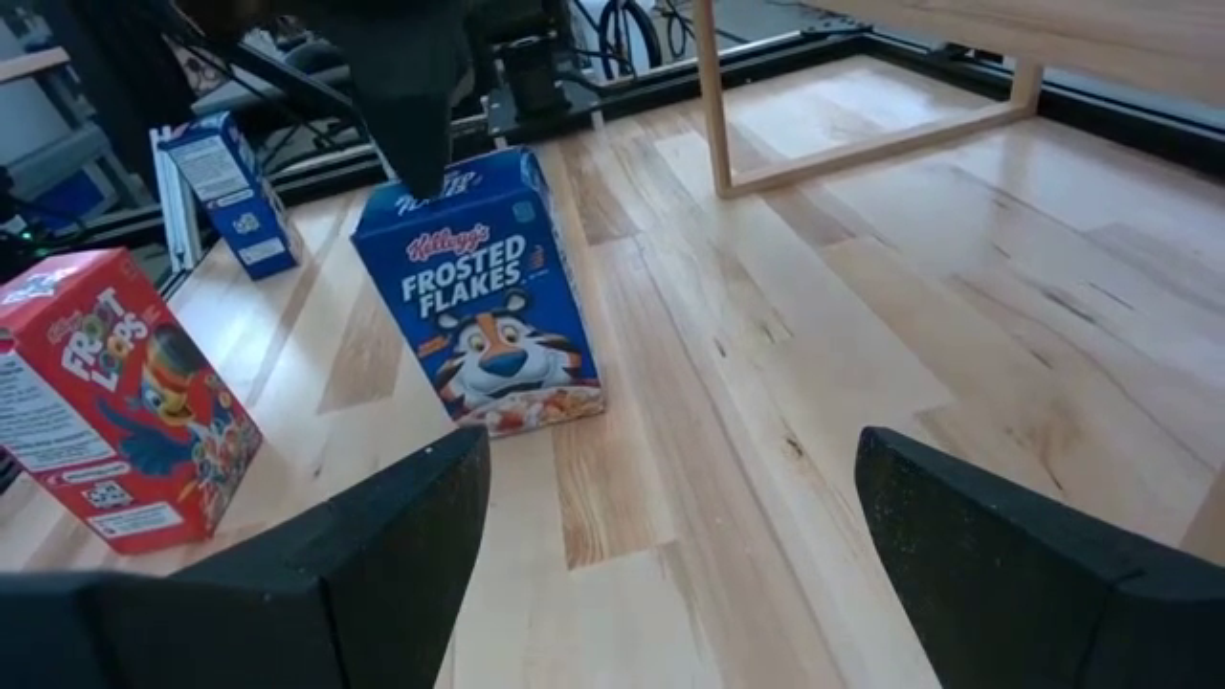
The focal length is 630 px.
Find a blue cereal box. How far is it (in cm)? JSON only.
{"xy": [205, 146], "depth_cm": 47.7}
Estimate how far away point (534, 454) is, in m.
0.290
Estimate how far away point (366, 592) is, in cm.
6.6
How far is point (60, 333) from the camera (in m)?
0.237
